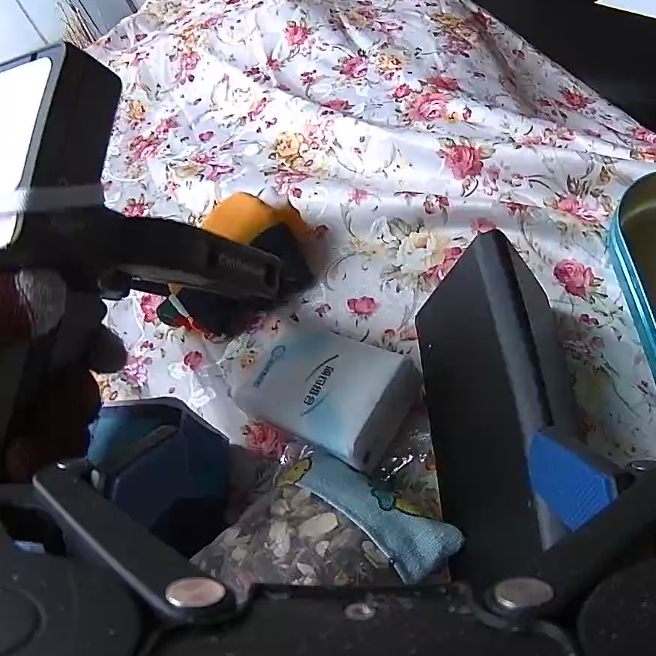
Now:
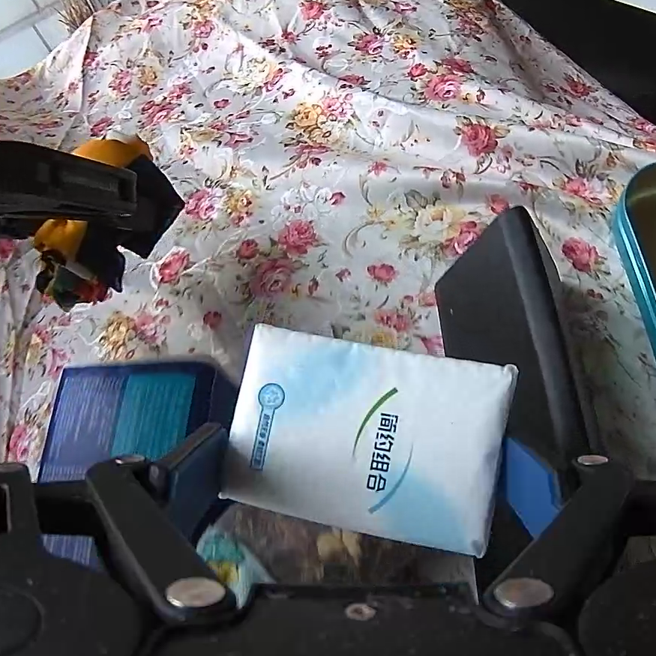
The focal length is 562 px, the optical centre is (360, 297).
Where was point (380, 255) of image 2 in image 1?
[361, 287]
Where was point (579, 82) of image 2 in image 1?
[576, 94]
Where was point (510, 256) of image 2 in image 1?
[485, 283]
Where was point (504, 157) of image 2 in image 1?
[491, 179]
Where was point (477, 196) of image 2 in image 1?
[462, 221]
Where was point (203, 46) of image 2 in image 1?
[190, 78]
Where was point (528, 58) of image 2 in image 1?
[520, 73]
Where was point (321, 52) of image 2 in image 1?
[305, 77]
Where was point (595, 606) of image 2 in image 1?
on the gripper
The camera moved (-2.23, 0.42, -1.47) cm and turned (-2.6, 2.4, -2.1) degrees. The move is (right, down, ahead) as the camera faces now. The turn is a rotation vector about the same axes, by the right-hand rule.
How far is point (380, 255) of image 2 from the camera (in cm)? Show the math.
Match in image 1: (361, 287)
Lens distortion: small
Without the rotation = (361, 287) rotated by (2.6, -2.4, 2.1) degrees = (338, 261)
Parallax in x = 338 - 380 = -42 px
Pixels from centre = 338 - 360 = -22 px
Depth = (focal length · move right - pixels from centre · move ahead) / parallax = (562 · (-2.23) - (-22) · (-1.47)) / (-42) = (-1253.26 - 32.34) / (-42) = -1285.6 / (-42) = 30.6 cm
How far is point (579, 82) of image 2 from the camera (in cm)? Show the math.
Match in image 1: (576, 94)
Lens distortion: too large to triangulate
Depth by eye ≈ 43.8 cm
